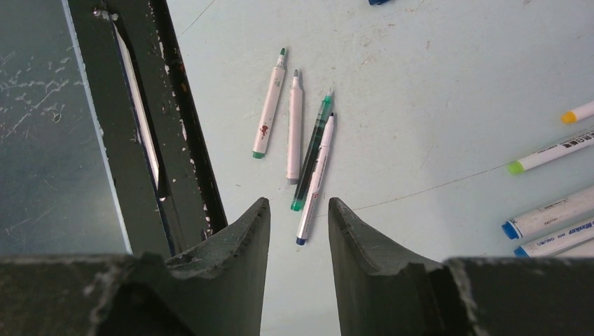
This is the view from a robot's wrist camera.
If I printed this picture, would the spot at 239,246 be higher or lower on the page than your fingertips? lower
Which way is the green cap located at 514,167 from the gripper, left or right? right
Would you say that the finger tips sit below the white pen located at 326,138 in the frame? yes
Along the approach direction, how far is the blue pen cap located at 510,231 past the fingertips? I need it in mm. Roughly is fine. 31
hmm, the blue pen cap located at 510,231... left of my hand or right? right
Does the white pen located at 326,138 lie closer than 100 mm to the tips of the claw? no
